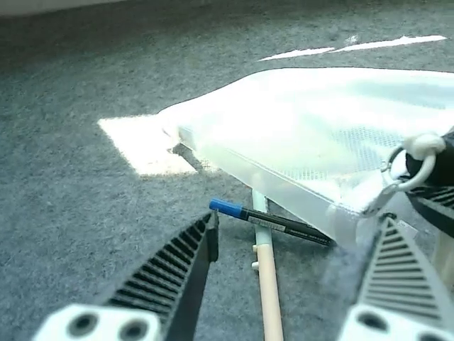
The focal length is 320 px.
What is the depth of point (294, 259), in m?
0.24
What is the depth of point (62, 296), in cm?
24.9
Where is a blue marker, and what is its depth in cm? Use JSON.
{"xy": [281, 224], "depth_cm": 23.8}
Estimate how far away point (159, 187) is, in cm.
29.0
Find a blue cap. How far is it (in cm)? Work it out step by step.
Location: (225, 207)
Edges: (210, 203), (241, 212)
Size in the image = sqrt((241 - 210)^2 + (212 - 203)^2) = 32 px
Actual size ≈ 2.4 cm
Depth = focal length * actual size / size in the image = 320 * 2.4 / 32 = 24.0 cm
